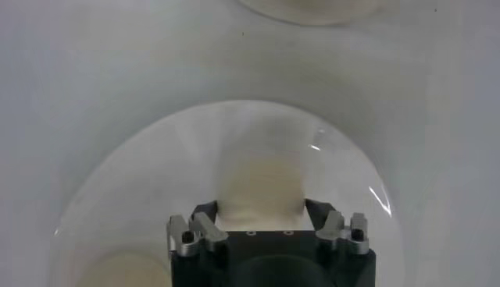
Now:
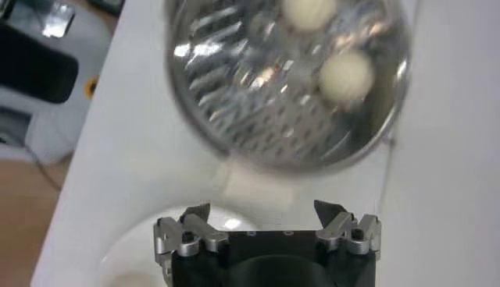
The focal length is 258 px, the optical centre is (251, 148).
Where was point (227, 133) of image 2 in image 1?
out of view
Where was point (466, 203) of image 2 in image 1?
out of view
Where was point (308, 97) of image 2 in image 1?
out of view
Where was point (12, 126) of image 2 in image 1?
out of view
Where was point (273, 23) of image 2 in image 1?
out of view
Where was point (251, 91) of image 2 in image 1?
out of view
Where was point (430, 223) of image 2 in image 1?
out of view
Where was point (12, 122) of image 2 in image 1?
out of view
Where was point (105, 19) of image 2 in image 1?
out of view
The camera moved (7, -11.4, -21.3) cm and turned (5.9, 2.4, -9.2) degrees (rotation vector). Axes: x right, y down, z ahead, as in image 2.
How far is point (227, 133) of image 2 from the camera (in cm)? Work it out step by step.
Same point in image 1: out of view, so can't triangulate
Depth ~ 32.9 cm
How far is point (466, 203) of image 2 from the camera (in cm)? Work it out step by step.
Same point in image 1: out of view, so can't triangulate
Depth ~ 60.6 cm
